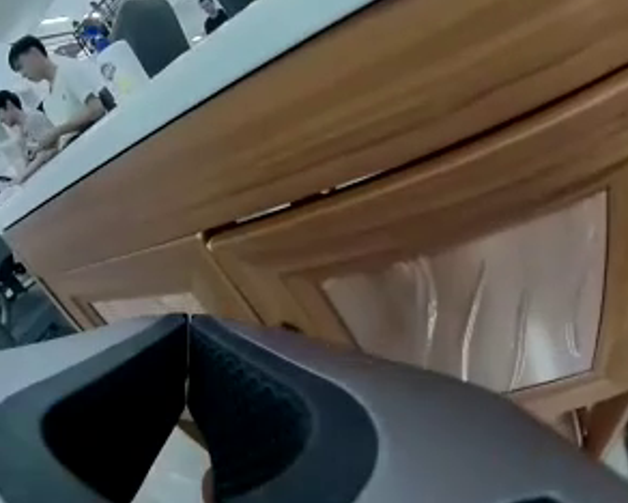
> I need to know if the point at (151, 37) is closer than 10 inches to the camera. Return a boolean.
False
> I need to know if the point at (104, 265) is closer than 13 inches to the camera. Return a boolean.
True
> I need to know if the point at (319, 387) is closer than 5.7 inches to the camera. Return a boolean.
True
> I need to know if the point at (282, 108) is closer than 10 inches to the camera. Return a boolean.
True
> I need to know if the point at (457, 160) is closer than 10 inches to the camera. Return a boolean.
True
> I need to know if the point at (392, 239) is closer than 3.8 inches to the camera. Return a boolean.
False
